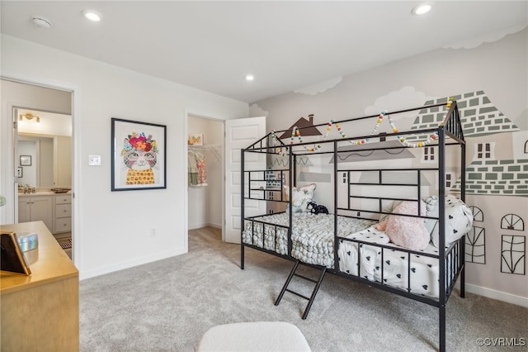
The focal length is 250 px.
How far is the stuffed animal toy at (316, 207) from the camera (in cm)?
335.4
